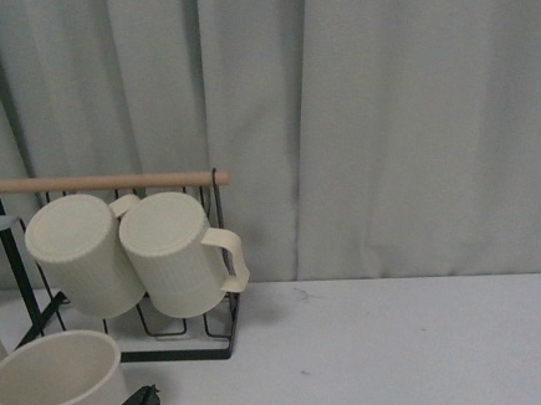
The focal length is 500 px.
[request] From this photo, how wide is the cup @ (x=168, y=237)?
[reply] About 80 mm, judging by the image.
